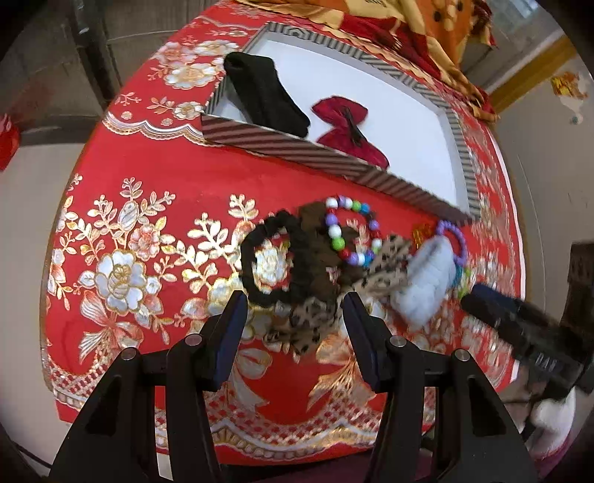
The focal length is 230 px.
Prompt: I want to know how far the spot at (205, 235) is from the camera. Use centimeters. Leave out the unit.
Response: 16.9

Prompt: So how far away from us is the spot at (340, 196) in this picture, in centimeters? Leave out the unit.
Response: 19.3

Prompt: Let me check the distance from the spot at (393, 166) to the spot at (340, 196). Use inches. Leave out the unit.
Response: 3.9

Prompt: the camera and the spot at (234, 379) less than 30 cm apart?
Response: yes

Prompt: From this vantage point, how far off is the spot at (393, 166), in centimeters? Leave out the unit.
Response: 23.6

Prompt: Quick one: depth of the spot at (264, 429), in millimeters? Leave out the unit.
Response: 145

